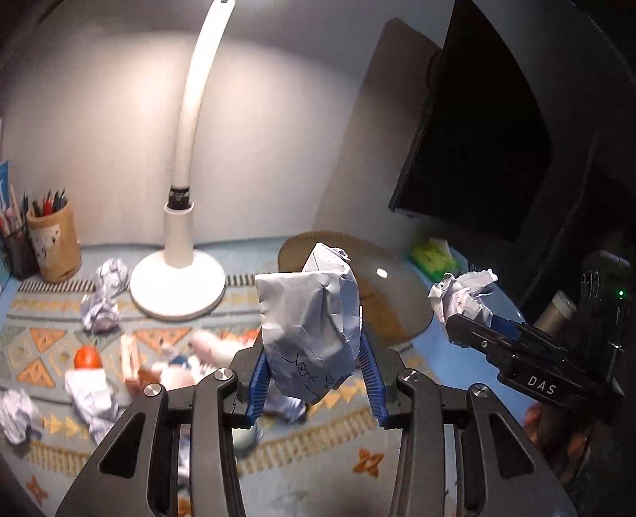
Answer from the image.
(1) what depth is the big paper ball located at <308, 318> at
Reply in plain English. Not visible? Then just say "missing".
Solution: The big paper ball located at <308, 318> sits about 9.0 cm away.
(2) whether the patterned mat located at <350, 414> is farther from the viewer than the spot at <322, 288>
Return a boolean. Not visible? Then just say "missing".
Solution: true
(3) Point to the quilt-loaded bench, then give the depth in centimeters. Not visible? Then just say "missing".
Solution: missing
